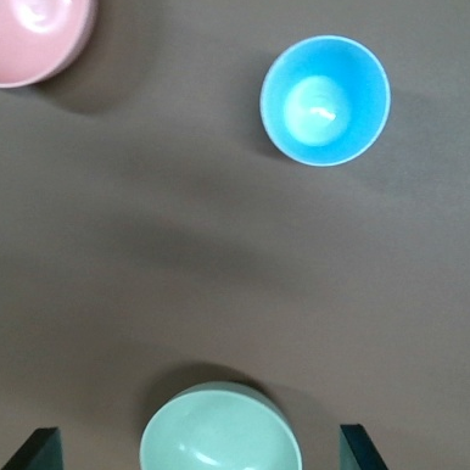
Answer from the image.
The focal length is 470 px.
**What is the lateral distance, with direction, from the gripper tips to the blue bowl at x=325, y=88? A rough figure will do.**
right: 3 in

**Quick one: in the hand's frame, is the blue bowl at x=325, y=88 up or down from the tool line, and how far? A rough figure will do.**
up: 7 in

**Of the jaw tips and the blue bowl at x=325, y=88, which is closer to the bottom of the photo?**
the jaw tips

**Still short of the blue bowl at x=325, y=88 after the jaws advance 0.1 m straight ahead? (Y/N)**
Y

